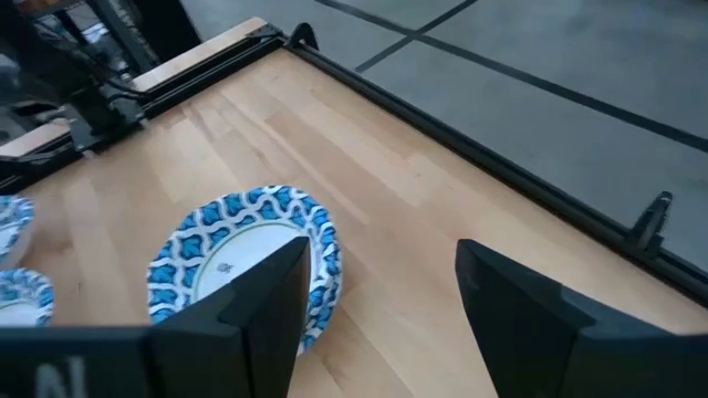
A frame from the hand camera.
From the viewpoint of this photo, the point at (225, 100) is 678 mm away.
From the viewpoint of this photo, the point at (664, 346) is 45 mm away.
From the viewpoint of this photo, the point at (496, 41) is 2246 mm away.
